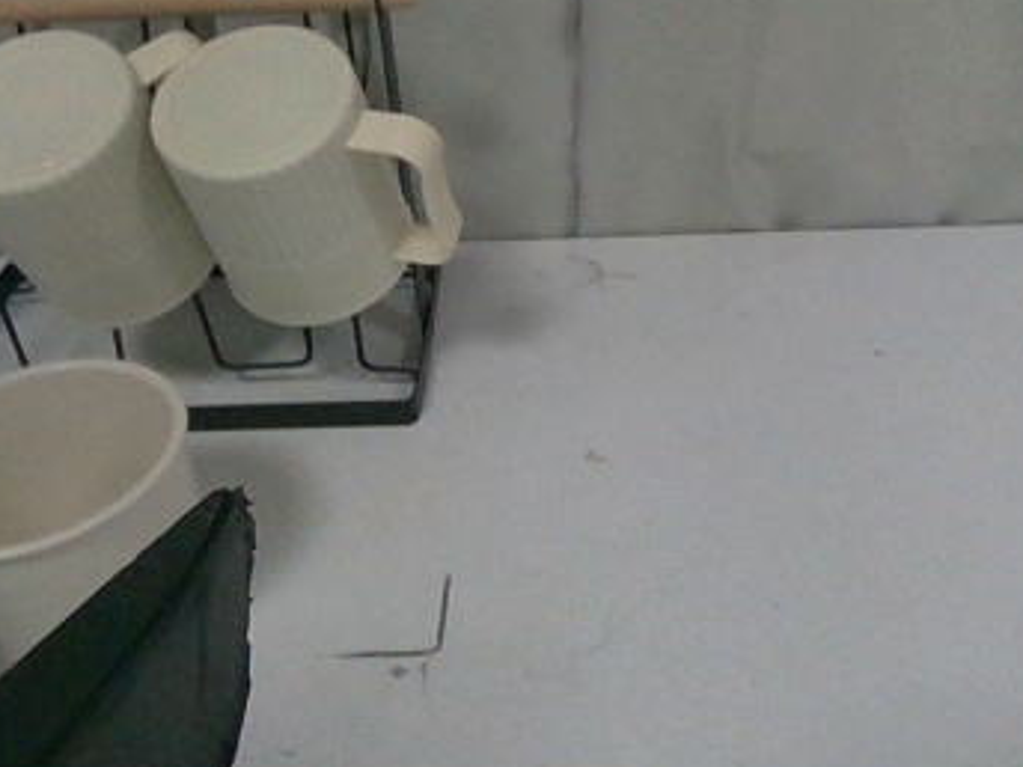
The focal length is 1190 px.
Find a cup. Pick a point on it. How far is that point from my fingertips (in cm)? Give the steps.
Where the fingertips would meet: pixel (682, 497), depth ~ 10.0 cm
Cup: pixel (281, 159), depth ~ 40.8 cm
Forward = object depth - fingertip depth = 40.8 - 10.0 = 30.8 cm
Right of the fingertips ~ -11.4 cm
Down from the fingertips ~ -4.7 cm
Distance = sqrt(forward**2 + right**2 + down**2) = sqrt(30.8**2 + (-11.4)**2 + (-4.7)**2) = 33.2 cm
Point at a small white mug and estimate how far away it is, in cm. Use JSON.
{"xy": [37, 129], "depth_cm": 41.5}
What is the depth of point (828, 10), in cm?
55.4
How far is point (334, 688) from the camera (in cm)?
39.6
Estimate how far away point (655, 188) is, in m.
0.620
